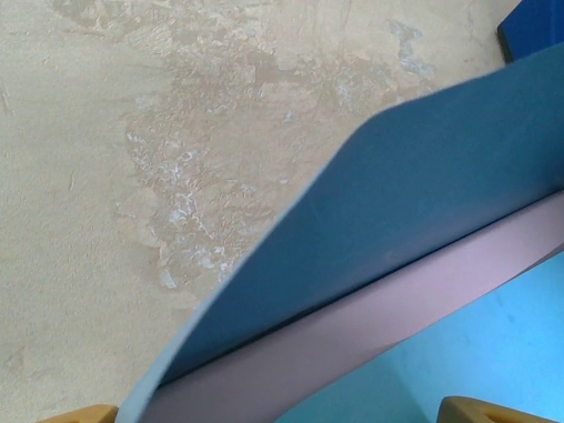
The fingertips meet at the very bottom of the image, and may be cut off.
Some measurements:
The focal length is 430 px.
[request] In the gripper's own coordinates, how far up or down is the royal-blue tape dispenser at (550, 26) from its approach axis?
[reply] It's 9.2 centimetres up.
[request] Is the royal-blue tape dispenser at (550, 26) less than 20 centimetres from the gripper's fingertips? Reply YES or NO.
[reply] NO.
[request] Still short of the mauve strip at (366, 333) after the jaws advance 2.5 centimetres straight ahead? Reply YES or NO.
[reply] NO.
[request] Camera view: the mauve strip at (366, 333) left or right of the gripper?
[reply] For the mauve strip at (366, 333), it's right.
